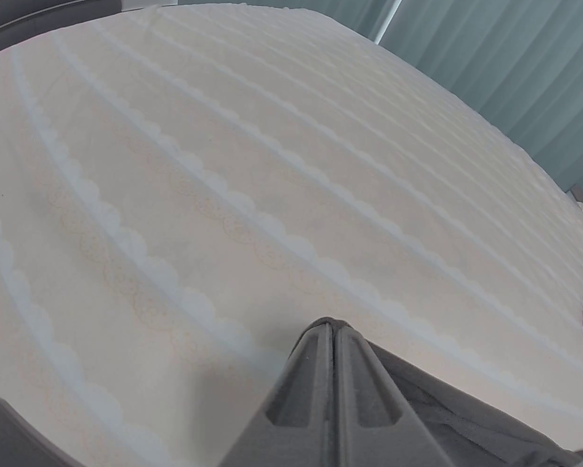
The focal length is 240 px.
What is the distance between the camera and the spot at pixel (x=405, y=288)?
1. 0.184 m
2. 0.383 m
1. 0.184 m
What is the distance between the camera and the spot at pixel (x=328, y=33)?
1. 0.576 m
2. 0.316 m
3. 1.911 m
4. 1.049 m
1. 0.576 m
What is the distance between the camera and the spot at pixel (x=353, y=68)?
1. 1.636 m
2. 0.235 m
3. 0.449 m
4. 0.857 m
3. 0.449 m
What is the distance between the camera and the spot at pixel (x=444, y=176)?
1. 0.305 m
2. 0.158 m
1. 0.305 m
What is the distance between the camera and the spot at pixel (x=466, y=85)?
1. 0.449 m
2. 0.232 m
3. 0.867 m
3. 0.867 m
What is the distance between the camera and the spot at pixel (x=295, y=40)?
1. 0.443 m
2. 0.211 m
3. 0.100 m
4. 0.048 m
1. 0.443 m
